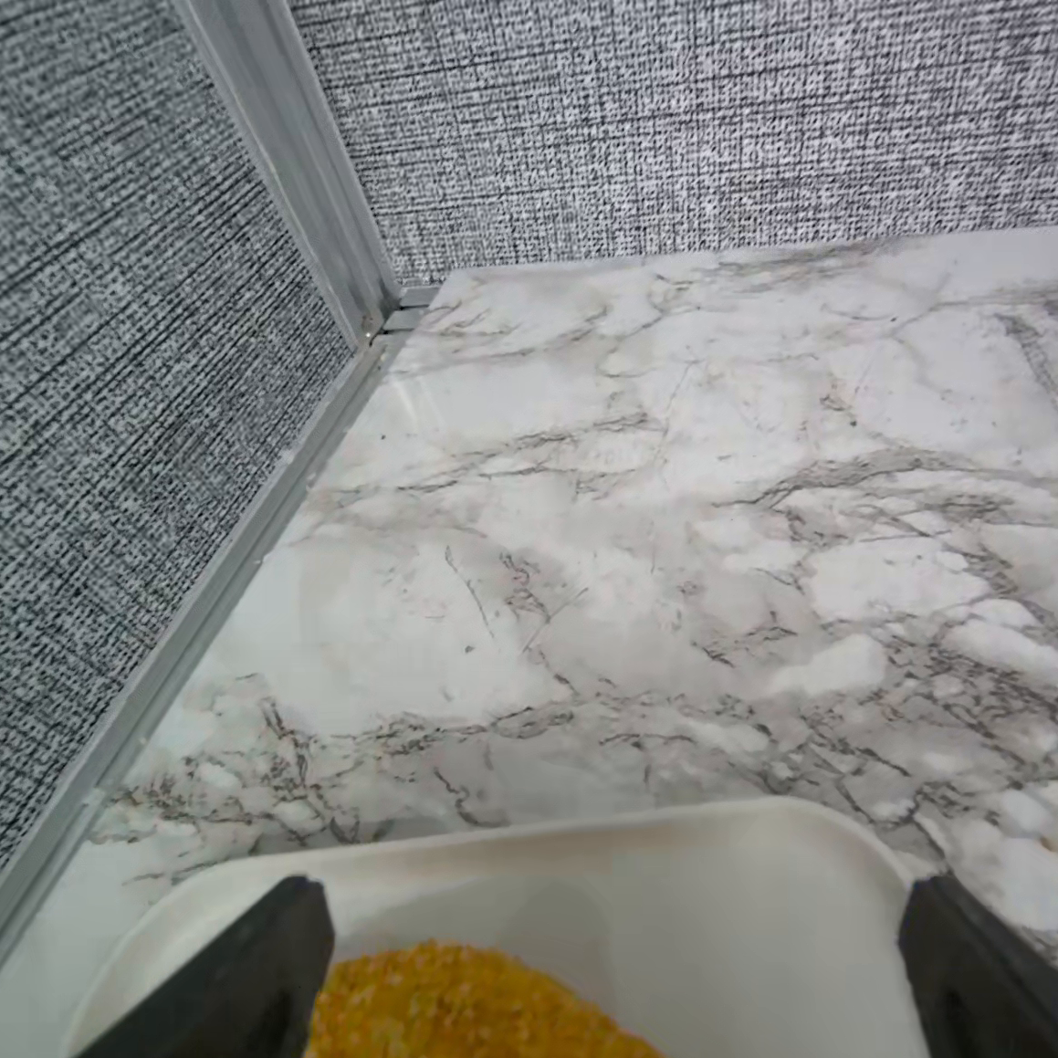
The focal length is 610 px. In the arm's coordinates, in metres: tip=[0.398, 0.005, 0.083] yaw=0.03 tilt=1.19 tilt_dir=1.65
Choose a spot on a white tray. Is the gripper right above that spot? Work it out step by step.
White tray: at (714, 918)
Where the gripper would land: (643, 986)
Gap right in the picture ≈ 0.018 m
Gap up in the picture ≈ 0.013 m
Picture right, in the arm's axes = (cos(yaw), sin(yaw)) = (cos(0.03), sin(0.03)) = (1.000, 0.030)
Picture up, in the arm's axes = (-sin(yaw), cos(yaw)) = (-0.030, 1.000)
Move = gap right × picture right + gap up × picture up = 0.018 × (1.000, 0.030) + 0.013 × (-0.030, 1.000) = (0.018, 0.014) m
Target = tip + move = (0.398, 0.005) + (0.018, 0.014) = (0.416, 0.019) m
Distance to move = √(0.018² + 0.014²) = 0.023 m
Lined up (within 0.02 m)? 0.023 ≥ 0.02, so no
